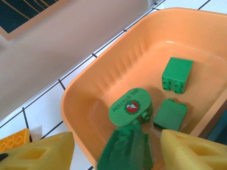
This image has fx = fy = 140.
(1) the orange tray at column 106, row 76 less than 70 millimetres from the end effector fingertips
Solution: nope
